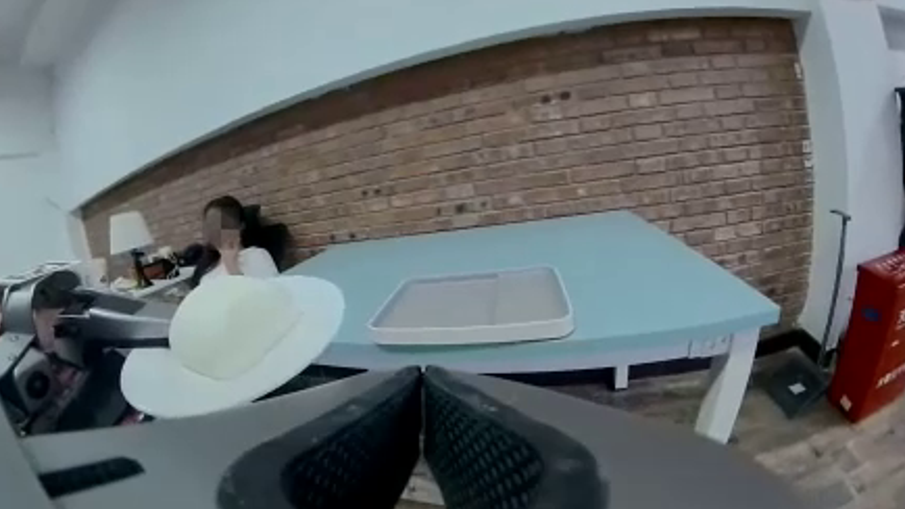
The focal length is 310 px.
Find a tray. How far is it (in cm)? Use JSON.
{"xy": [518, 303], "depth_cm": 50.1}
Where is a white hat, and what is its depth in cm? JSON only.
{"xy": [161, 384], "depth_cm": 13.8}
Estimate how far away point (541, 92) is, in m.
1.101
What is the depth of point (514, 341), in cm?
42.3
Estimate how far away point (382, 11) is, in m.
1.082
